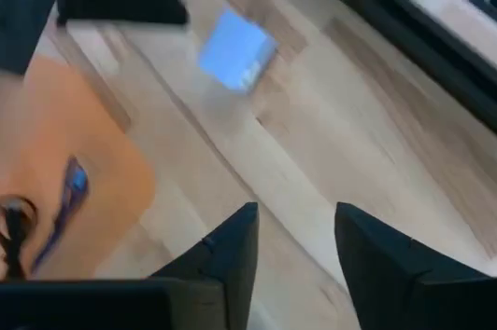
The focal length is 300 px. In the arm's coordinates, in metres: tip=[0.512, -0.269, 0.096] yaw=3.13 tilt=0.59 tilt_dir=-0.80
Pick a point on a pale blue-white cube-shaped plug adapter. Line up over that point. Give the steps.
Pale blue-white cube-shaped plug adapter: pixel (240, 47)
Spot straight below the gripper: (354, 202)
Error right in the picture ≈ -0.069 m
Error up in the picture ≈ 0.104 m
Picture right, in the arm's axes = (cos(yaw), sin(yaw)) = (cos(3.13), sin(3.13)) = (-1.000, 0.012)
Picture up, in the arm's axes = (-sin(yaw), cos(yaw)) = (-0.012, -1.000)
Move = error right × picture right + error up × picture up = -0.069 × (-1.000, 0.012) + 0.104 × (-0.012, -1.000) = (0.068, -0.105) m
New position = tip + move = (0.512, -0.269) + (0.068, -0.105) = (0.580, -0.374) m
Length of the move = √(0.068² + (-0.105)²) = 0.125 m
Lined up to begin with (within 0.02 m)? 0.125 ≥ 0.02, so no
